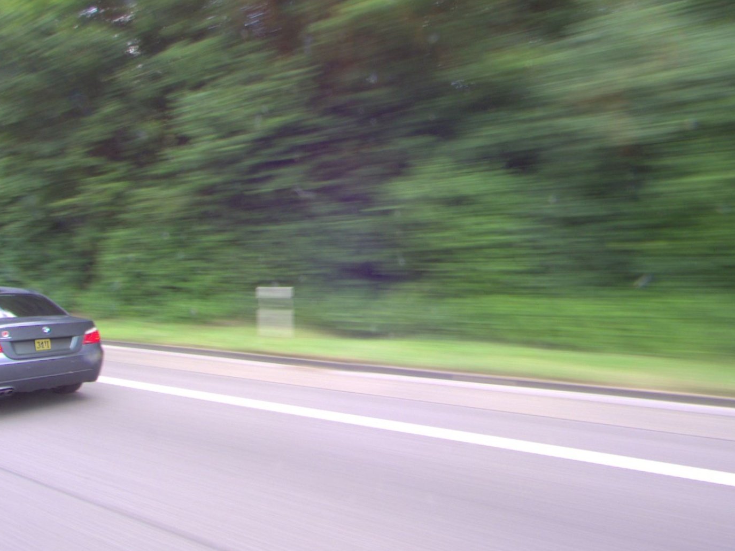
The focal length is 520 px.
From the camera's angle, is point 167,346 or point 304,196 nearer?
point 167,346

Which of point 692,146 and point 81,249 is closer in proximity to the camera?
point 692,146

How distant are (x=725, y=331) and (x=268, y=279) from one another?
34.6 feet

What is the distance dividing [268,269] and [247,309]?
4.01ft

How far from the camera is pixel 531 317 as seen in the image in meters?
10.2

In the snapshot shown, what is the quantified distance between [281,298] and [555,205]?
7.36m

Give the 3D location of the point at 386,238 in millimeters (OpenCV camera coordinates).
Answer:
(503, -977, 14289)

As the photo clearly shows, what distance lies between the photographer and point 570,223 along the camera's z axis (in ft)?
34.1

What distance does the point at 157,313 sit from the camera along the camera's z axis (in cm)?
1577

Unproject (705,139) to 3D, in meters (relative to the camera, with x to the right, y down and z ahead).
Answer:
(5.87, -2.26, 9.26)

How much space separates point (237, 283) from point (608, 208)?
9.87 m

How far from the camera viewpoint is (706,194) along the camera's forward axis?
9.05 metres

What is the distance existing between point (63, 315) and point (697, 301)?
9.65 meters

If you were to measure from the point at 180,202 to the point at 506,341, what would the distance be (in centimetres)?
1015

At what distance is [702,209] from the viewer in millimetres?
9160

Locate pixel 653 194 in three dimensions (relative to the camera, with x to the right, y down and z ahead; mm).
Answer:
(5280, -1433, 9838)

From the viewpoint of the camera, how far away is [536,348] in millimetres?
9184

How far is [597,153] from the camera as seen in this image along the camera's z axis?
10.1 meters

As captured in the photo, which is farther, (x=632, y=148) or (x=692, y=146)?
(x=632, y=148)

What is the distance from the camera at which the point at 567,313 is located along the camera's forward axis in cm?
980

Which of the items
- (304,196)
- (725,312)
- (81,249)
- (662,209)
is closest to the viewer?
(725,312)

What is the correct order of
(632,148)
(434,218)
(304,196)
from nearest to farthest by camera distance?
(632,148)
(434,218)
(304,196)

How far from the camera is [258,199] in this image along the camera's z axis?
14.5 metres
